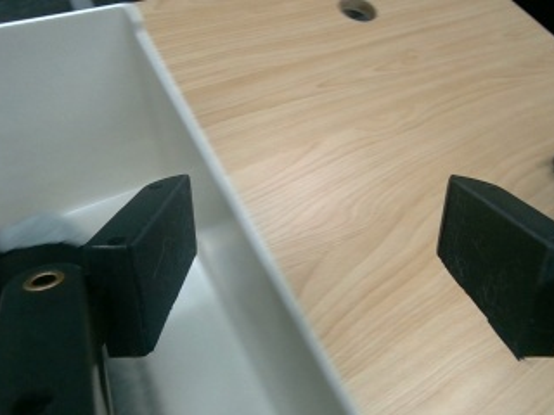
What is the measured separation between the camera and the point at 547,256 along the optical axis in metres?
0.069

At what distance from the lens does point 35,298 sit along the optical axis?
6.4 cm

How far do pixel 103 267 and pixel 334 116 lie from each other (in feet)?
1.073

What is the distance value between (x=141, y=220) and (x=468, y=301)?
0.939 ft

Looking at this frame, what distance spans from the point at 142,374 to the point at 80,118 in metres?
0.160

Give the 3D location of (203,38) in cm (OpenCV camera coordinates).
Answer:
(-7.7, -17.8, 39.8)

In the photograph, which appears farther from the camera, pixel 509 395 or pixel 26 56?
pixel 509 395

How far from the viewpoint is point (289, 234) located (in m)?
0.299

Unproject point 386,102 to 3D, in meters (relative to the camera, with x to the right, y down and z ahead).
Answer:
(0.116, -0.110, 0.390)

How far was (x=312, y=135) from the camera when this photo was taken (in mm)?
353

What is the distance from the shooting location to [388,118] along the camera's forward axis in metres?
0.380

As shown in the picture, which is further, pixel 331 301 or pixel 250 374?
pixel 331 301

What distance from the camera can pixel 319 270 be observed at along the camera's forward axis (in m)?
0.288

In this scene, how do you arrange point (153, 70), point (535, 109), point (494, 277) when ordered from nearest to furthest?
point (494, 277) < point (153, 70) < point (535, 109)

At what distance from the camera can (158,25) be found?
39.8 cm

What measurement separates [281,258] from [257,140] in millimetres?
114

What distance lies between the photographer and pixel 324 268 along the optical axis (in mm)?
289

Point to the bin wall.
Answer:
[222, 192]
